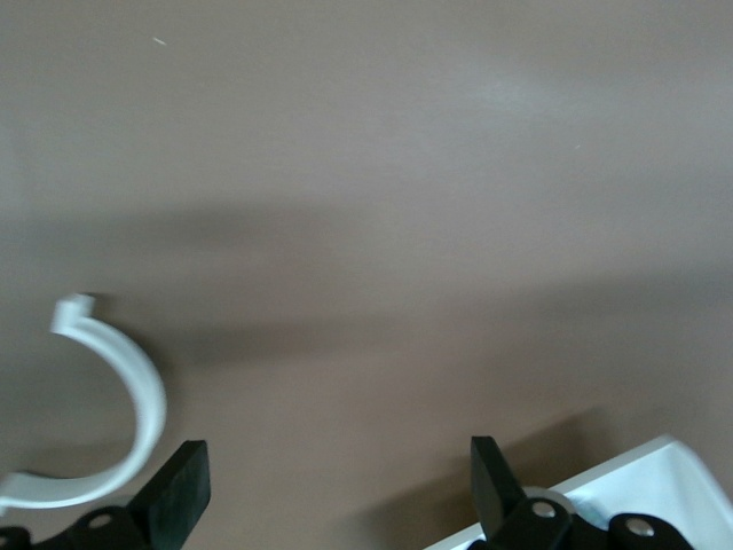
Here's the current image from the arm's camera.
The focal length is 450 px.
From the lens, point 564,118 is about 14.0in away.
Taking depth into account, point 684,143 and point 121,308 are 19.1in apart.
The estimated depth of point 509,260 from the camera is 14.9in.
